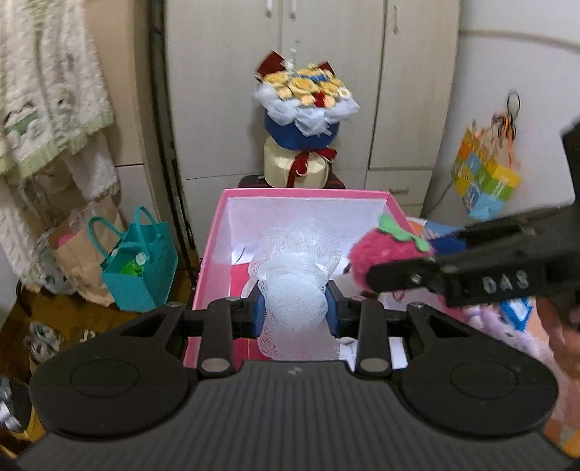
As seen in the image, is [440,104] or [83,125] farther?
[440,104]

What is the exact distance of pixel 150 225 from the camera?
898 mm

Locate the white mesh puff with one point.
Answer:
[293, 290]

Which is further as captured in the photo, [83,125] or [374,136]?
[374,136]

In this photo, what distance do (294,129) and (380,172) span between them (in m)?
0.549

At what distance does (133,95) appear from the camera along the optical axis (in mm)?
772

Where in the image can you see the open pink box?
[214,254]

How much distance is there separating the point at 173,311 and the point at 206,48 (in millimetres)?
824

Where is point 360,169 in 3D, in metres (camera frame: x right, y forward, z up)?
(0.262, 1.013, 0.209)

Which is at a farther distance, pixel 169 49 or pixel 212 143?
pixel 212 143

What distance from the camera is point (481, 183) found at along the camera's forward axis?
66.4 cm

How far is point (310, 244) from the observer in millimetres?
149

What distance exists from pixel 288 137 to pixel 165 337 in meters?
0.617

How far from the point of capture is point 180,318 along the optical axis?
0.085m

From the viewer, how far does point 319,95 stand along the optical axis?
58.2cm

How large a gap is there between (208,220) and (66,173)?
26.39 inches

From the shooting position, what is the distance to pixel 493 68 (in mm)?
632

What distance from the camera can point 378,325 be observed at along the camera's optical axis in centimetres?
8.3

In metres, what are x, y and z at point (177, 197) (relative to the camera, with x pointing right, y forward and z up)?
(-0.447, 0.980, 0.101)
